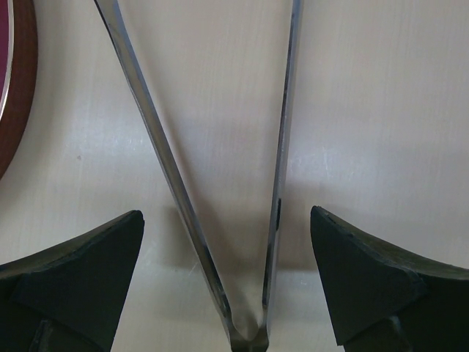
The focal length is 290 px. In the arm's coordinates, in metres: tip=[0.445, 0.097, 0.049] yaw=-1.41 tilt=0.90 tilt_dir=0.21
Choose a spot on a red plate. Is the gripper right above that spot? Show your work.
Red plate: at (18, 31)
Spot straight below the gripper: (228, 212)
Offset right in the picture ≈ -0.107 m
Offset up in the picture ≈ 0.096 m
Picture right, in the arm's axes = (cos(yaw), sin(yaw)) = (cos(-1.41), sin(-1.41)) = (0.160, -0.987)
Picture up, in the arm's axes = (-sin(yaw), cos(yaw)) = (0.987, 0.160)
Move = offset right × picture right + offset up × picture up = -0.107 × (0.160, -0.987) + 0.096 × (0.987, 0.160) = (0.078, 0.121) m
Goal = tip + move = (0.445, 0.097) + (0.078, 0.121) = (0.523, 0.218) m
Distance to move = √(0.078² + 0.121²) = 0.144 m
Lined up (within 0.02 m)? 0.144 ≥ 0.02, so no
